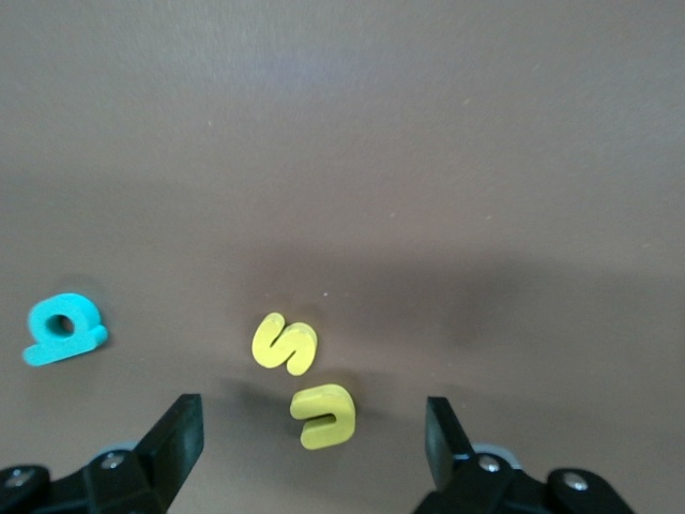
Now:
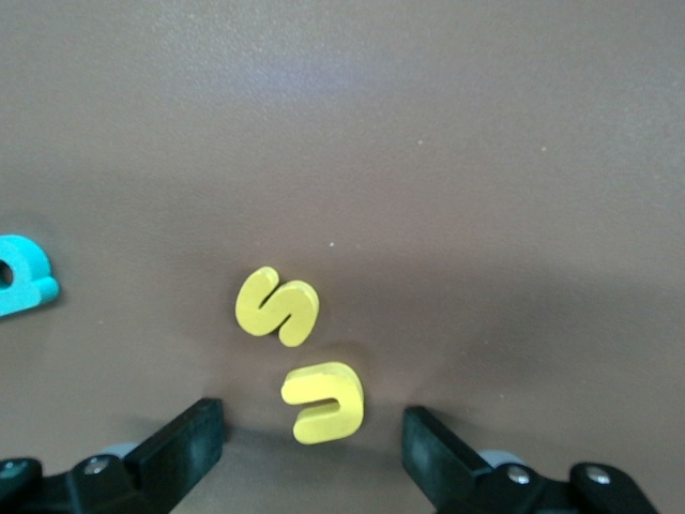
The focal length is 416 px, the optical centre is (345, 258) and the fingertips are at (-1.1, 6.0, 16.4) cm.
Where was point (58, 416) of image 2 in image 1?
[110, 433]
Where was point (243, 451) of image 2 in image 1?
[260, 456]
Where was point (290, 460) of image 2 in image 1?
[298, 462]
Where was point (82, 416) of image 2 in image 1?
[129, 433]
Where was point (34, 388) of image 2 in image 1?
[90, 412]
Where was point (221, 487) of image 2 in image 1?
[242, 485]
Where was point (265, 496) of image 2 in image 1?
[280, 489]
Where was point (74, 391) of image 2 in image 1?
[122, 414]
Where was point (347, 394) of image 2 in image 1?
[341, 410]
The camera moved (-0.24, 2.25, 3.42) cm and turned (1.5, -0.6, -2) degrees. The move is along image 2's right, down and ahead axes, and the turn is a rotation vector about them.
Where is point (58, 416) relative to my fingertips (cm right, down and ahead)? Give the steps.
In image 1: (110, 433)
Lens distortion: small
Corrected for the turn = (110, 433) rotated by (-1.5, 0.6, 2) degrees = (107, 437)
Disparity in x = 107 - 58 = 49 px
Pixels from centre = 107 - 345 = -238 px
Depth = (focal length * move right - pixels from centre * move ahead) / disparity = (416 * (-0.24) - (-238) * 3.42) / 49 = (-99.84 - (-813.96)) / 49 = 714.12 / 49 = 14.6 cm
Right of the camera = (x - centre x) * depth / focal length = (58 - 345) * 14.6 / 416 = -10.1 cm
Down from the camera = (y - centre y) * depth / focal length = (416 - 258) * 14.6 / 416 = 5.5 cm
Offset = (right, down, depth) - fingertips = (-10.1, 5.5, 14.6) - (-1.1, 6.0, 16.4) = (-9.0, -0.5, -1.8) cm
Between the fingers? no
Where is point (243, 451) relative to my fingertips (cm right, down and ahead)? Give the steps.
In image 1: (260, 456)
Lens distortion: small
Corrected for the turn = (260, 456) rotated by (-1.5, 0.6, 2) degrees = (256, 466)
Disparity in y = 466 - 451 = 15 px
Pixels from centre = 466 - 258 = 208 px
Depth = (focal length * move down - pixels from centre * move ahead) / disparity = (416 * 2.25 - 208 * 3.42) / 15 = (936 - 711.36) / 15 = 224.64 / 15 = 15.0 cm
Right of the camera = (x - centre x) * depth / focal length = (243 - 345) * 15.0 / 416 = -3.7 cm
Down from the camera = (y - centre y) * depth / focal length = (451 - 258) * 15.0 / 416 = 7.0 cm
Offset = (right, down, depth) - fingertips = (-3.7, 7.0, 15.0) - (-1.1, 6.0, 16.4) = (-2.6, 1.0, -1.4) cm
Between the fingers? maybe
